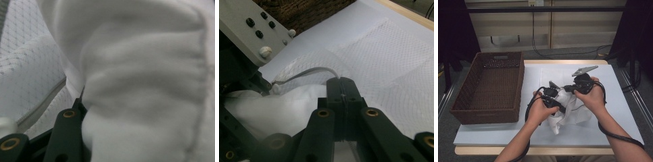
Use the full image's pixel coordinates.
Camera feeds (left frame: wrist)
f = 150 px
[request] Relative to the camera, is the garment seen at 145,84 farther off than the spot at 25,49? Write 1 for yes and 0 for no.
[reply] 0
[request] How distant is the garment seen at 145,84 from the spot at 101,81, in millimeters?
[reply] My estimate is 20 mm.
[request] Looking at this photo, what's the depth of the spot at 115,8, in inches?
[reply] Around 2.4 in.
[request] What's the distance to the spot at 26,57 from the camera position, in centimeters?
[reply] 12.2 cm.
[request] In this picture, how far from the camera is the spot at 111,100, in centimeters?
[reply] Roughly 6.6 cm from the viewpoint.
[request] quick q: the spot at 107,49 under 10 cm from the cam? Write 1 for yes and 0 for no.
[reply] 1
